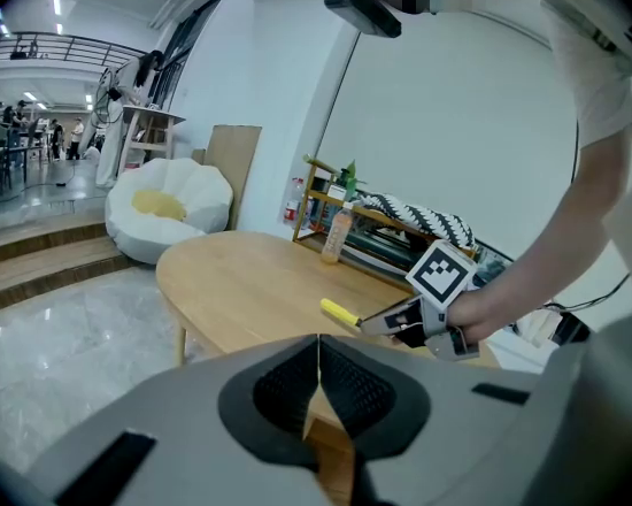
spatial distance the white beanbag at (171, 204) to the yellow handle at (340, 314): 135 centimetres
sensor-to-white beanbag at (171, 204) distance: 101 centimetres
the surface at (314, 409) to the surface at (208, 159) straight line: 183 centimetres
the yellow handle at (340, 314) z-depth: 32 centimetres
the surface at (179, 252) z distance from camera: 40 centimetres
